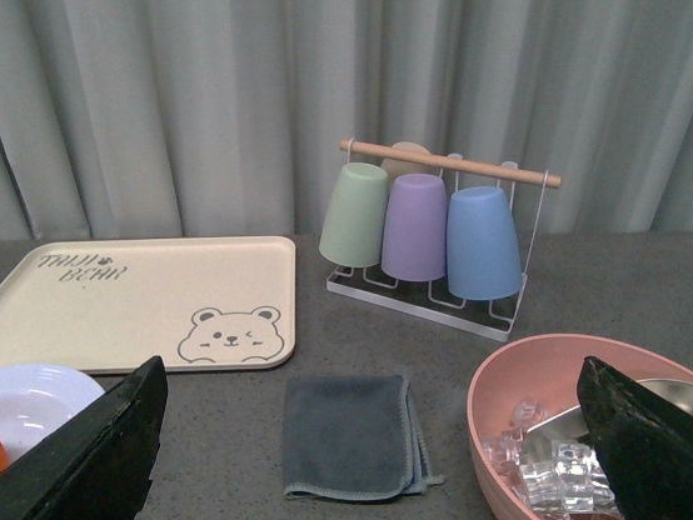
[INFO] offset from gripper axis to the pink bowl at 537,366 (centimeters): right by 17 and down by 22
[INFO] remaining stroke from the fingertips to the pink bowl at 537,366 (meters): 0.24
